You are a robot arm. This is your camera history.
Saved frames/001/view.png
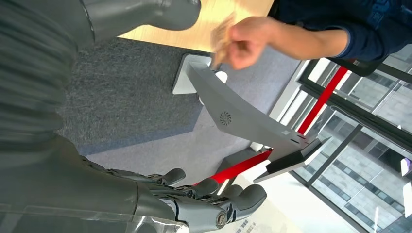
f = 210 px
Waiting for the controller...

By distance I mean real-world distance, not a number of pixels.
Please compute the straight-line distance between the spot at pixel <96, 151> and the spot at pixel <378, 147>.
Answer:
11.1 ft.
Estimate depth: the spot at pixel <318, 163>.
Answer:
10.5 ft.
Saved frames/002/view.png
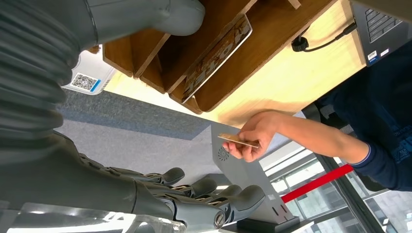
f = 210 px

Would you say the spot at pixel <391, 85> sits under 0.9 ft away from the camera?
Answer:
No.
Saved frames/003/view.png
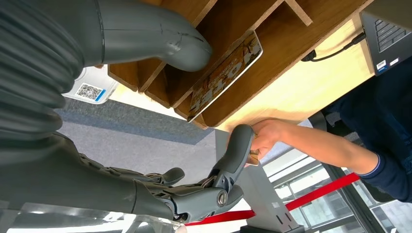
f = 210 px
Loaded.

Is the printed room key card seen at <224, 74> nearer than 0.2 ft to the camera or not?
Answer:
No.
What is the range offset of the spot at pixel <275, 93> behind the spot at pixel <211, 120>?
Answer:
0.7 ft.
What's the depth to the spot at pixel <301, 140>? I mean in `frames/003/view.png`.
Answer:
1.5 ft.
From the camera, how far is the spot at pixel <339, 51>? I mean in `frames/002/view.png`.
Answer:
1.2 ft.
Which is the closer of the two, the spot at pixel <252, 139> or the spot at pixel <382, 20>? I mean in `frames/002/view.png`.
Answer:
The spot at pixel <382, 20>.
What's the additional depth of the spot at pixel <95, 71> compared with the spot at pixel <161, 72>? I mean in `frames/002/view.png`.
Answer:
0.2 ft.
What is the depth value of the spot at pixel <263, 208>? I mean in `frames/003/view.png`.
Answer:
3.3 ft.
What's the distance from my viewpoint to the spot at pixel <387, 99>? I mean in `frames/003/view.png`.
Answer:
1.8 ft.
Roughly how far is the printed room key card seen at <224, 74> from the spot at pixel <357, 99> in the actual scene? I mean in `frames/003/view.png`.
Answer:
2.3 ft.
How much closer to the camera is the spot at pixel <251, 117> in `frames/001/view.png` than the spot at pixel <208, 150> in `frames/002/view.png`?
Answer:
4.7 ft.
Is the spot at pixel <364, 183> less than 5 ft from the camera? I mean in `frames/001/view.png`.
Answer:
No.
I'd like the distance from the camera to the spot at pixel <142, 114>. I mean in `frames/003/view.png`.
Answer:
5.2 ft.
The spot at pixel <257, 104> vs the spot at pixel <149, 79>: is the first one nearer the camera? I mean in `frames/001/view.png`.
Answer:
No.
